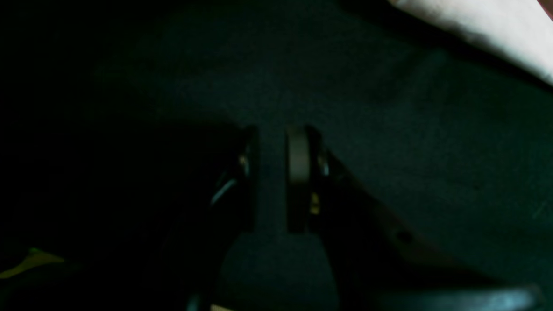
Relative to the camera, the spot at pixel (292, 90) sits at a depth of 15 cm.
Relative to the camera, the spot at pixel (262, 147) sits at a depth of 15 cm.
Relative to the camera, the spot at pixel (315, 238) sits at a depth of 15 cm.
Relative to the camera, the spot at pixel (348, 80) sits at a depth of 15 cm.
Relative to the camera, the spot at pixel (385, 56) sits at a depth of 15 cm.
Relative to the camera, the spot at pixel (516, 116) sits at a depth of 15 cm.
